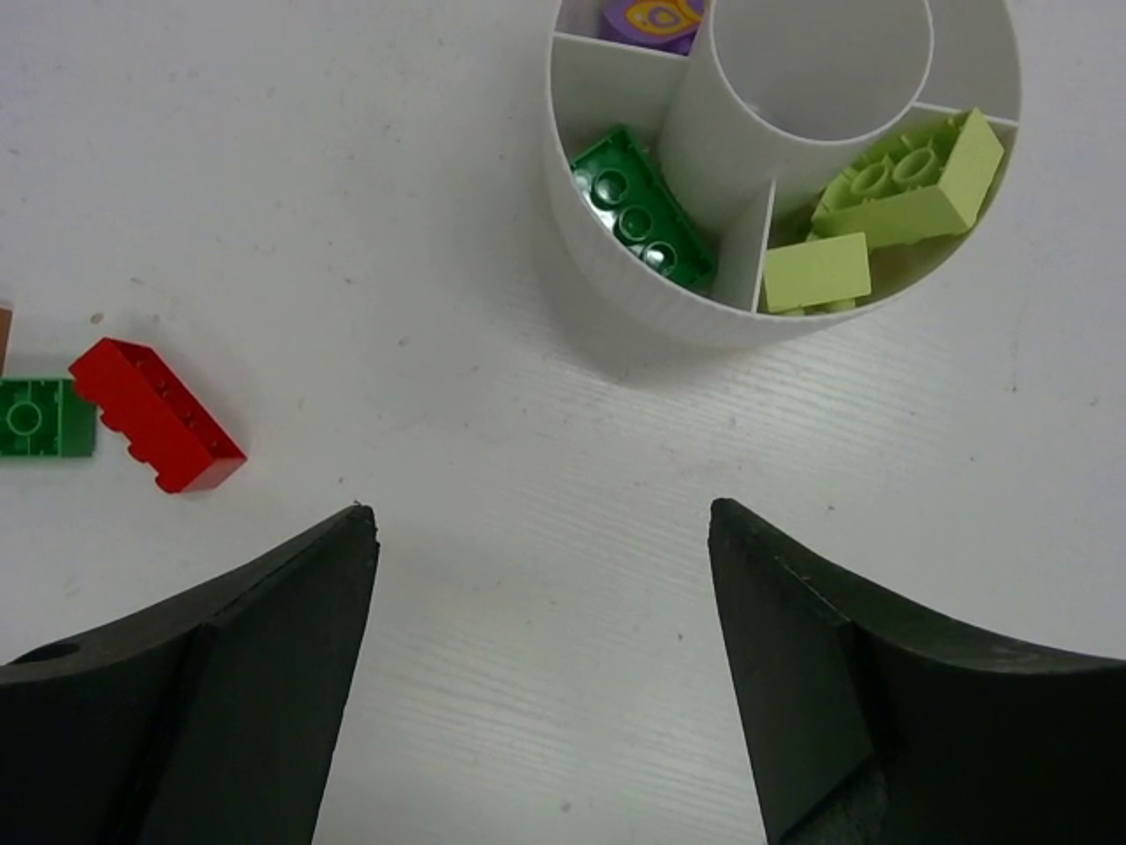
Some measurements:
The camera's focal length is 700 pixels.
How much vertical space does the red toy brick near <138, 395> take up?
0.032 meters.
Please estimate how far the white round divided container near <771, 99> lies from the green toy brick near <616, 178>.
0.064 meters.
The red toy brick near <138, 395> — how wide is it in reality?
0.029 meters.
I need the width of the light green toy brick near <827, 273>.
0.020 meters.
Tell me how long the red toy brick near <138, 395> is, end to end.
0.068 meters.
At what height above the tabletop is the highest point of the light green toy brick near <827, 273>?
0.093 meters.
